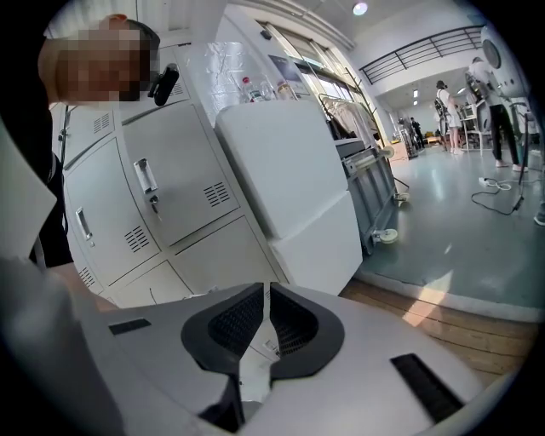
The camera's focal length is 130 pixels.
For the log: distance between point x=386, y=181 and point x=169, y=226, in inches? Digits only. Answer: 65.3
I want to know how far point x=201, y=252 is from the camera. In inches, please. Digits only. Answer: 14.6
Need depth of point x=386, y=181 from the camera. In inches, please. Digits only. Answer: 40.3
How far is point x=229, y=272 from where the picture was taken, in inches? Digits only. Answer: 16.2
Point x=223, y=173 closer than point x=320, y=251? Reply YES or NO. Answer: YES.
